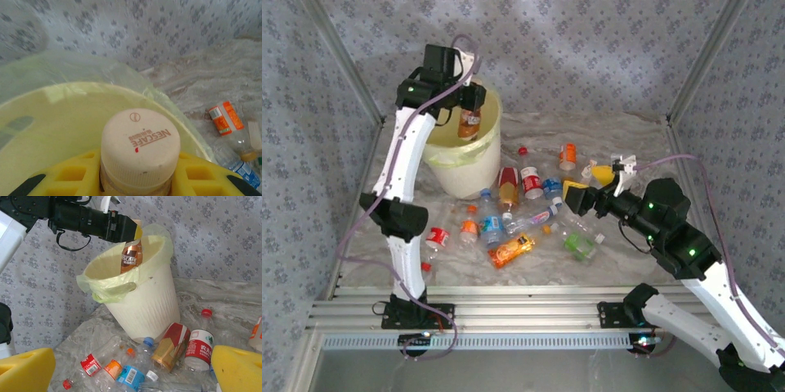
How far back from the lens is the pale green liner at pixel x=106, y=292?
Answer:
403 mm
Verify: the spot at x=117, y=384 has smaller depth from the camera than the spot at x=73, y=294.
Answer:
yes
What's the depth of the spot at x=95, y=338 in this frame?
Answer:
690 mm
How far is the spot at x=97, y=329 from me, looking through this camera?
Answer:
734 mm
